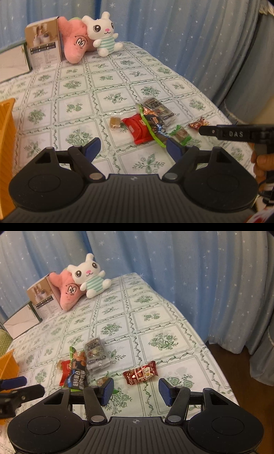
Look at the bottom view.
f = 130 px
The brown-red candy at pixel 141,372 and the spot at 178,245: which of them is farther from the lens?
the spot at 178,245
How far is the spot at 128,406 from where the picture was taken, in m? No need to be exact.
0.17 meters
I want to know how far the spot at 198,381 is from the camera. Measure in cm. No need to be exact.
17 centimeters
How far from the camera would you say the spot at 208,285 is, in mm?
690 millimeters
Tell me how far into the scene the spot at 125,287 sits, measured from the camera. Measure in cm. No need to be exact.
48 centimeters
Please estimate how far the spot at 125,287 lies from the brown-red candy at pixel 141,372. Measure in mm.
392 millimeters
